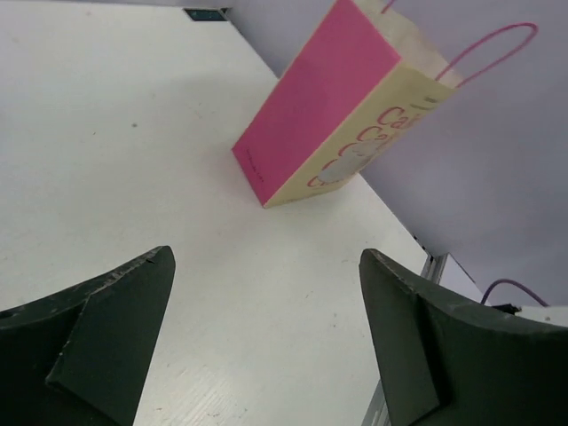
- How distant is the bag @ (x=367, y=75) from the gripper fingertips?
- Estimated at 11.6 in.
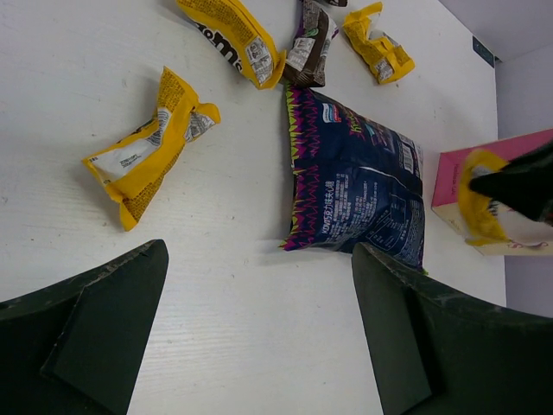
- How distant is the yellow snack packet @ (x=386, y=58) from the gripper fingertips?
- Estimated at 16.7 in.
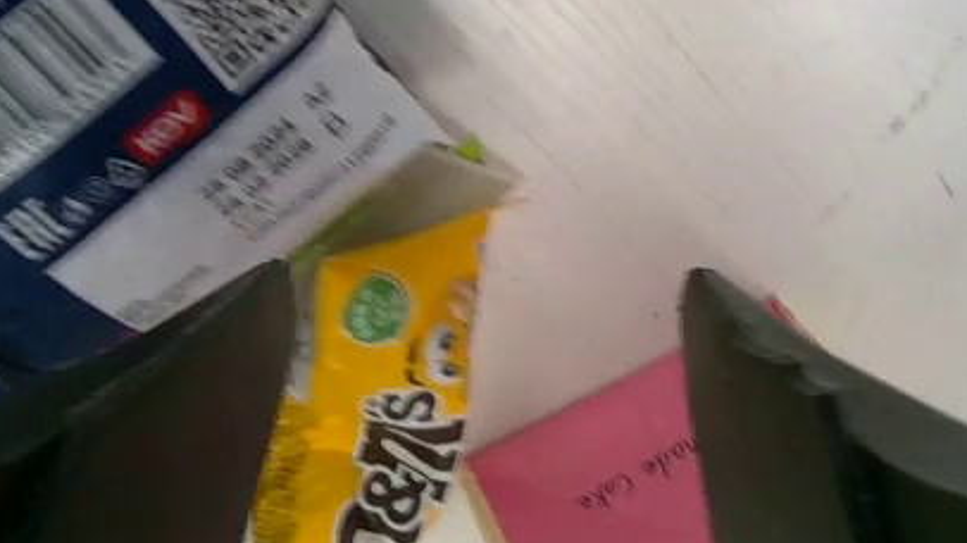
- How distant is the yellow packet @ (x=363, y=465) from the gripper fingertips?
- Estimated at 4.3 in.
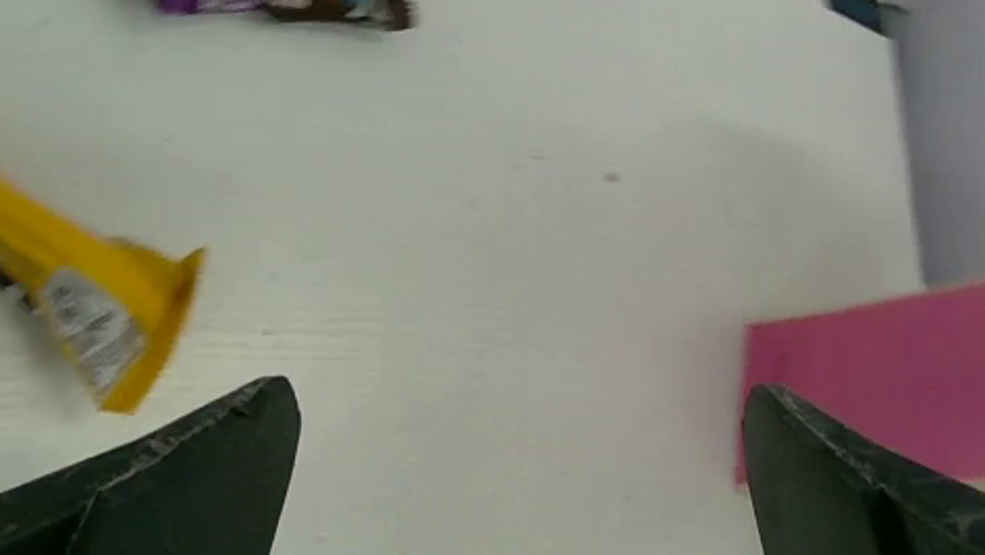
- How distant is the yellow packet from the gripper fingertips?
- Estimated at 6.4 in.
